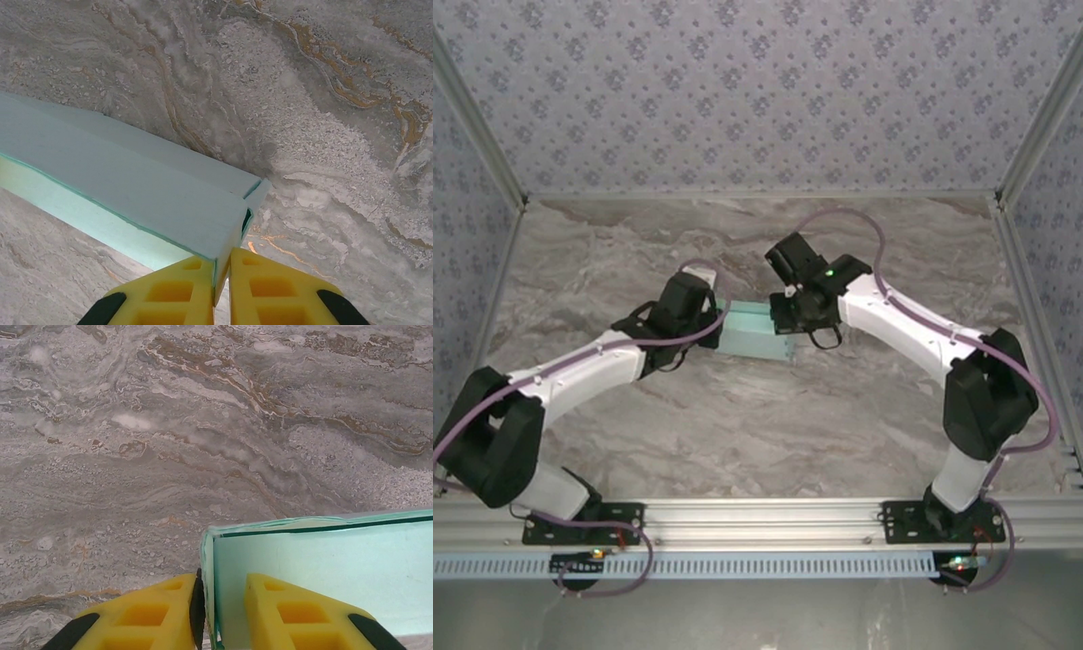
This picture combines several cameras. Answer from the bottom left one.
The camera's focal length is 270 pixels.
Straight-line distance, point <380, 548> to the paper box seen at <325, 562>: 23 millimetres.
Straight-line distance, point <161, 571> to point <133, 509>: 51 millimetres.
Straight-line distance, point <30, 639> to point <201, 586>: 156 millimetres.
